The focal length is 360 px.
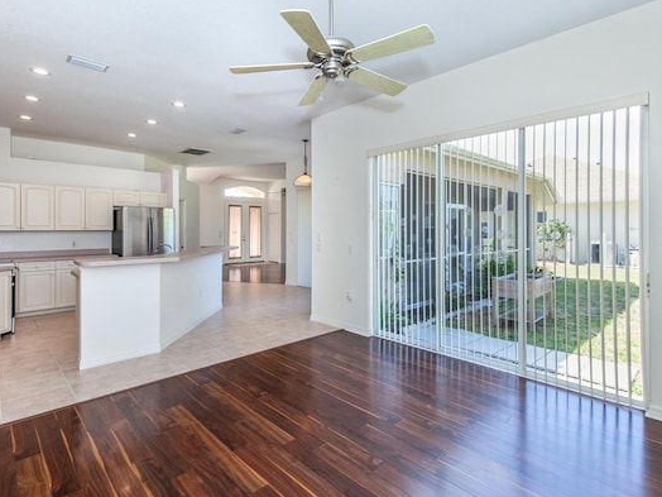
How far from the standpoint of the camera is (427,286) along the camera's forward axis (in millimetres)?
4006

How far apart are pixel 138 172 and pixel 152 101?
3.00m

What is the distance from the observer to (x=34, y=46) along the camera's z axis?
2.88 meters

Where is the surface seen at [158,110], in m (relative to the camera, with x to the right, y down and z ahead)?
(-2.25, -1.80, 4.56)

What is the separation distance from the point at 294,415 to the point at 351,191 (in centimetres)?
291

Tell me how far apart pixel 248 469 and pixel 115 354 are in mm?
2256

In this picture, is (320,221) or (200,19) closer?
(200,19)

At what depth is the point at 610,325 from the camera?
9.50 feet

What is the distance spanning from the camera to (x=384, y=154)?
434cm

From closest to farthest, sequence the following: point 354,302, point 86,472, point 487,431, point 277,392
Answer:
point 86,472, point 487,431, point 277,392, point 354,302

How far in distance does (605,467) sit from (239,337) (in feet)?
11.5

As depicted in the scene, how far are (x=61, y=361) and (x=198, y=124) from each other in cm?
350

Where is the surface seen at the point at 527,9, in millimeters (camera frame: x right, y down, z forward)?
(1393, -1708, 2665)

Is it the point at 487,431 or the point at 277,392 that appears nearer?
the point at 487,431

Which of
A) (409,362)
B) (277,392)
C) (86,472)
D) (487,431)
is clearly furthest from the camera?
(409,362)

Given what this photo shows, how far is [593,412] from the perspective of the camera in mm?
2717

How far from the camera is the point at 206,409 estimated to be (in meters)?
2.64

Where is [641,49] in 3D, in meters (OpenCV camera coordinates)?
(2.17, -1.40, 2.68)

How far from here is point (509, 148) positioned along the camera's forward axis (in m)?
3.37

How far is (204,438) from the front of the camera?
2272mm

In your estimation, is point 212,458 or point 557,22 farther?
point 557,22

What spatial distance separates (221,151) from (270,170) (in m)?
3.48

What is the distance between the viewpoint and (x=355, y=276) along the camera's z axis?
4690 mm
